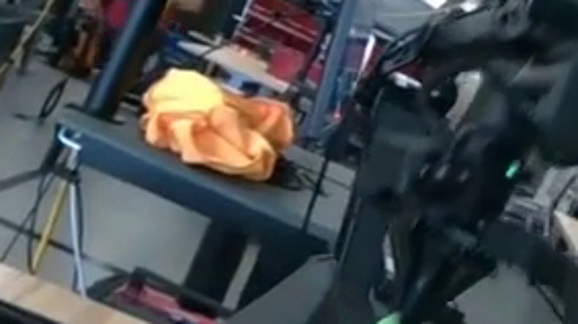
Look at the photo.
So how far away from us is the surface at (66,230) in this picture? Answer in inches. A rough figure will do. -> 46 inches
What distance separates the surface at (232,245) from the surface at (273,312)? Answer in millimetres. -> 1946 millimetres
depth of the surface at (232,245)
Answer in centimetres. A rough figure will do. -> 201 centimetres
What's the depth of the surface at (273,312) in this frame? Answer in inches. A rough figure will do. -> 3 inches
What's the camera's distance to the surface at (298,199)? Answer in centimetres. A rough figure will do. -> 107 centimetres
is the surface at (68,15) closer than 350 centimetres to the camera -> no
